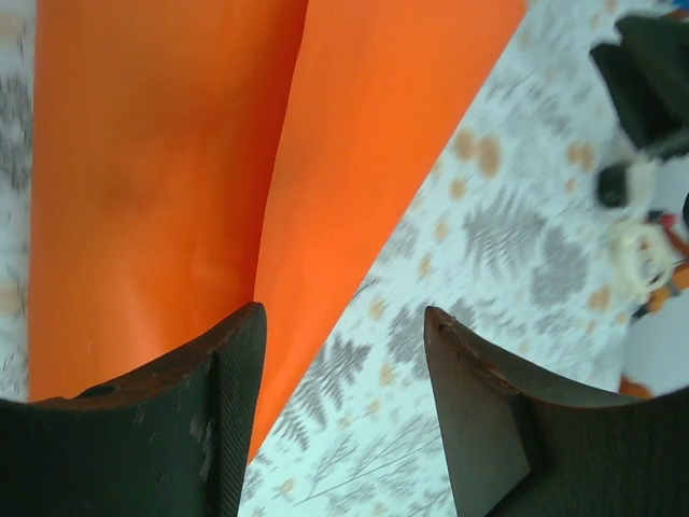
**How far away does the point at <658, 306> sit from the point where this was shot?**
72.4 centimeters

**Which object lies further away from the lens, the point at <359, 308> or the point at <116, 86>?**
The point at <359, 308>

**Compute the norm of the vector from the point at <252, 239> to the point at <359, 308>.**
12.4 centimeters

**What's the camera depth reading for the point at <666, 142>?**
28.6 centimeters

